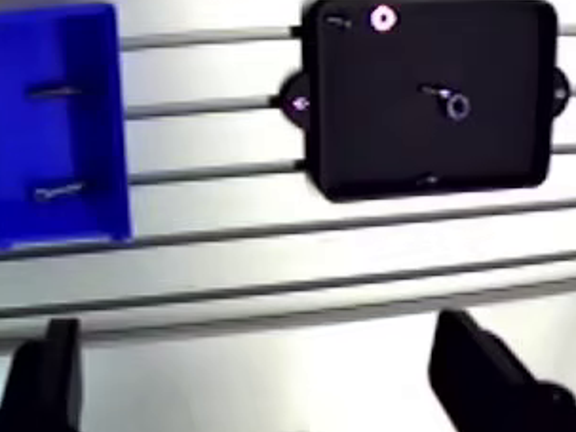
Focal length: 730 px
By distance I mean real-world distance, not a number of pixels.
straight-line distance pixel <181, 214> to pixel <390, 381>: 242 millimetres
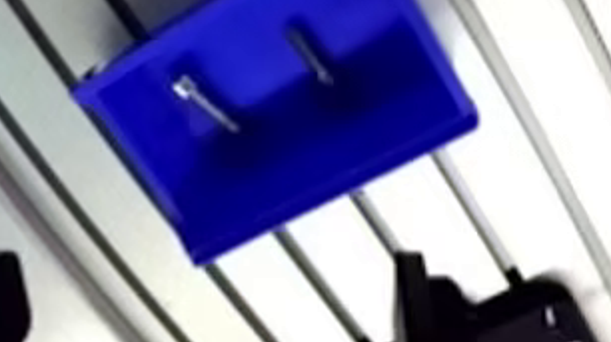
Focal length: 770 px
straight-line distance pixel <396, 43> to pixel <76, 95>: 156 millimetres
